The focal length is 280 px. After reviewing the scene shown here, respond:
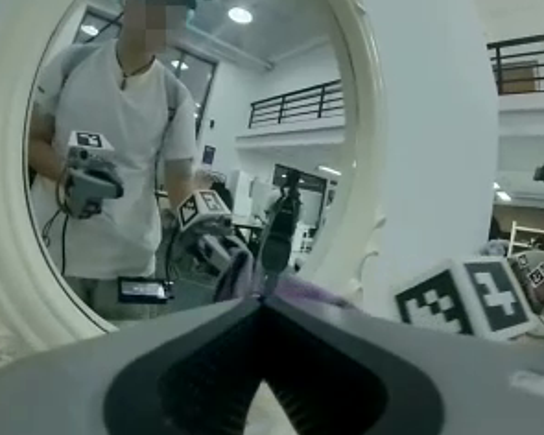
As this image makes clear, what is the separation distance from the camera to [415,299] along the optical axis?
0.195 metres

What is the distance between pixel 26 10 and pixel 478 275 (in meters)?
0.408

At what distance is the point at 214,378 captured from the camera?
8.5 cm

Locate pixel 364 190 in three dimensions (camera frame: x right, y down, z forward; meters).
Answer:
(0.156, -0.043, 0.462)

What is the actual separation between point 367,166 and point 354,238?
4.83 inches

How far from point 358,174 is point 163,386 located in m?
0.449

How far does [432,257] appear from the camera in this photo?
74.5 centimetres

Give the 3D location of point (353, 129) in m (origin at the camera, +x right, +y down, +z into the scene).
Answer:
(0.142, -0.148, 0.457)

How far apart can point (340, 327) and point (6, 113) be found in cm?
27.0

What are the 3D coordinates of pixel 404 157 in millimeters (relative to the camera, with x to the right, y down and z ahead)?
(272, -115, 532)

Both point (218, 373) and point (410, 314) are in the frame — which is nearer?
point (218, 373)

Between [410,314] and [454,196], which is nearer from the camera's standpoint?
[410,314]

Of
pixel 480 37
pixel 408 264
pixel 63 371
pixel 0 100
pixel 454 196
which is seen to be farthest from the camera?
pixel 480 37

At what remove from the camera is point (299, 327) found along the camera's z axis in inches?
3.63

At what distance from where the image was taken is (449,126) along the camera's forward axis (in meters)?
0.711

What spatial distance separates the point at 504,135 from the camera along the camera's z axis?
104.52 inches

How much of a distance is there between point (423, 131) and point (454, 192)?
1.148 feet

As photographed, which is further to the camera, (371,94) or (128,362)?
(371,94)

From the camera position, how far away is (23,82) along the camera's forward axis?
0.537 ft

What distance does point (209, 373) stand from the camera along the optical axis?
3.21 inches

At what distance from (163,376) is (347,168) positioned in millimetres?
451

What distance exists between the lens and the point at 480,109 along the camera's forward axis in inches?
40.01

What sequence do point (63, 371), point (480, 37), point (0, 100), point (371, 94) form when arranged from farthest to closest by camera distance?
point (480, 37), point (371, 94), point (0, 100), point (63, 371)
